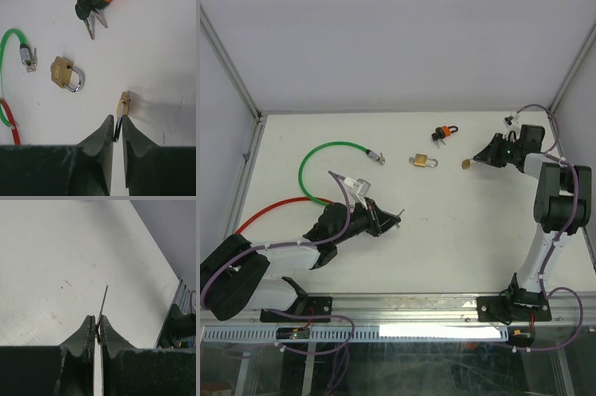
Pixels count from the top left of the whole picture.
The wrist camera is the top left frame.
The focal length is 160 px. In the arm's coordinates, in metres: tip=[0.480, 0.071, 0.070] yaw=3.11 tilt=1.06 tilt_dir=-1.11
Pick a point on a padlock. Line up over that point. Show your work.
Padlock: at (125, 99)
Where the gripper would land: (145, 114)
Gap right in the picture ≈ -0.015 m
Gap up in the picture ≈ 0.017 m
Picture right, in the arm's axes = (cos(yaw), sin(yaw)) = (cos(3.11), sin(3.11)) = (-1.000, 0.032)
Picture up, in the arm's axes = (-sin(yaw), cos(yaw)) = (-0.032, -1.000)
Move = gap right · picture right + gap up · picture up = -0.015 · (-1.000, 0.032) + 0.017 · (-0.032, -1.000) = (0.014, -0.017) m
Goal = tip + move = (0.480, 0.071) + (0.014, -0.017) = (0.494, 0.054) m
Length of the move = √(0.014² + (-0.017)²) = 0.022 m
Lined up already (within 0.02 m)? 0.022 ≥ 0.02, so no
